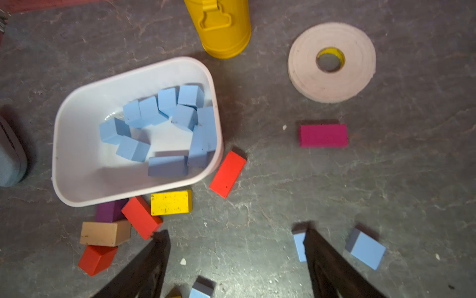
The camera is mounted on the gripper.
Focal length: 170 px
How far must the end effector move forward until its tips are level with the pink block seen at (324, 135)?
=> 15.2 cm
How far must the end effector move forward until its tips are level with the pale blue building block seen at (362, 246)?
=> 6.9 cm
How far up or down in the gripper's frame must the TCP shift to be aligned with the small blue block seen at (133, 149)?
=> 3.0 cm down
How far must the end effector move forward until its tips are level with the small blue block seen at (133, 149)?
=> 16.2 cm
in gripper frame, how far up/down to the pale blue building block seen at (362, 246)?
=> 10.4 cm down
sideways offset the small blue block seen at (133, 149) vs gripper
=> 15.8 cm to the left
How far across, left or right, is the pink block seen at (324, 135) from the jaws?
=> 12.3 cm to the right
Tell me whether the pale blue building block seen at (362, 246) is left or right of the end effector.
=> right
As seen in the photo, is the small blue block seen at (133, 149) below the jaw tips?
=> no
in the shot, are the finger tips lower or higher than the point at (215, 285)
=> higher
